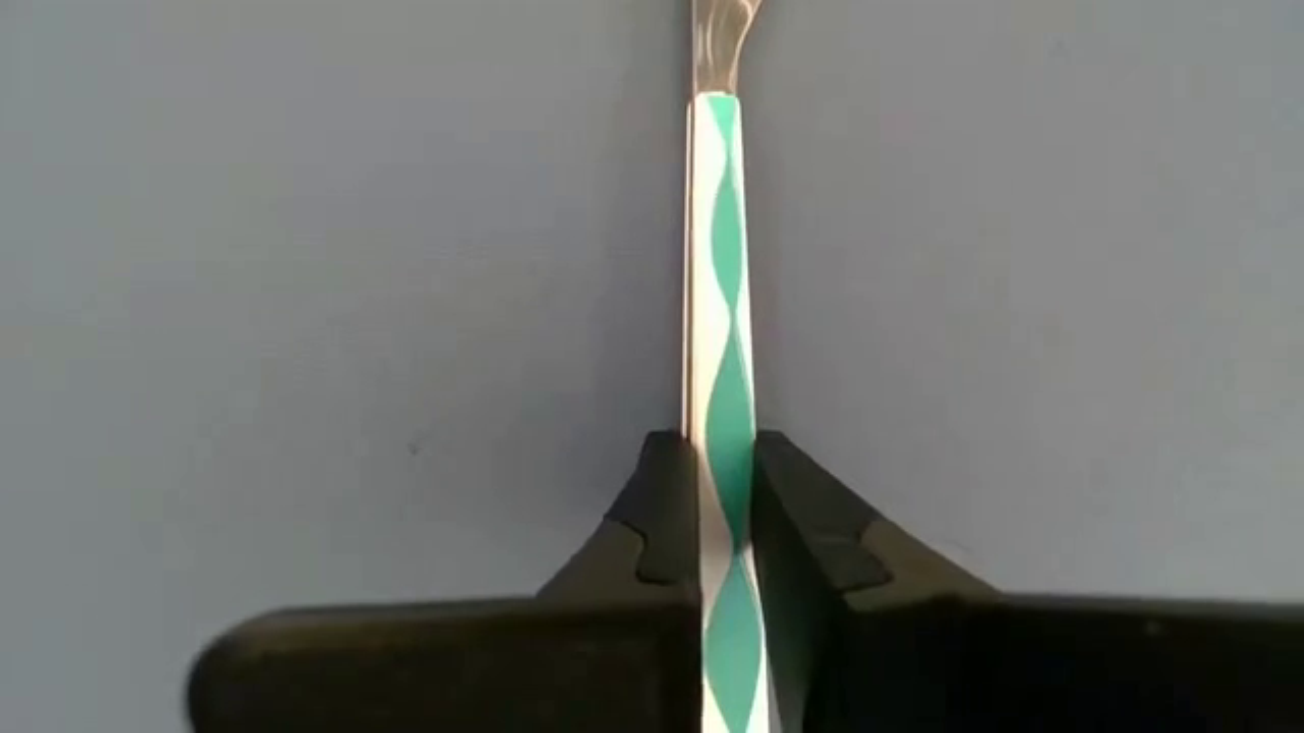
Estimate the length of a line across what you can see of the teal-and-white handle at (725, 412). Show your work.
Actual size ≈ 1.0 cm
Edge pixels: (684, 414), (754, 411)
Size in pixels = √((754 - 684)² + (414 - 411)²) = 70 px
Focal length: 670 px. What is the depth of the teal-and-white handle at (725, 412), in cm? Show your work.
Distance = focal length · actual size / size in pixels = 670 · 1.0 / 70 = 9.6 cm
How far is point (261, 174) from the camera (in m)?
0.090
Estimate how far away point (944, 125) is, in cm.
10.0
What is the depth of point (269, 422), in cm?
9.5
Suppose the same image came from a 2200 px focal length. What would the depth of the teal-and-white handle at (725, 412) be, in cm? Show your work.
Distance = focal length · actual size / size in pixels = 2200 · 1.0 / 70 = 31.4 cm
